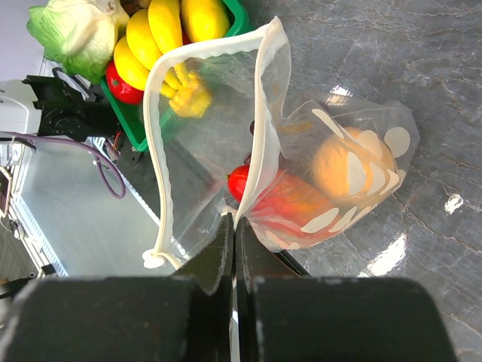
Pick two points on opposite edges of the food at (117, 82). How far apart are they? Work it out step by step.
Actual span ≈ 6.4 cm
Opposite edges: (106, 71), (137, 103)
Span in pixels = sqrt((137 - 106)^2 + (103 - 71)^2) = 45 px
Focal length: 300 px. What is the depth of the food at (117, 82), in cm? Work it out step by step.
Depth = focal length * actual span / span in pixels = 300 * 6.4 / 45 = 42.7 cm
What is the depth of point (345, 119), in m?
0.33
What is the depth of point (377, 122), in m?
0.31
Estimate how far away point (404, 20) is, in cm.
29.3
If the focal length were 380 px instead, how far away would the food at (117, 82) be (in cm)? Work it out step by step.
Depth = focal length * actual span / span in pixels = 380 * 6.4 / 45 = 54.0 cm
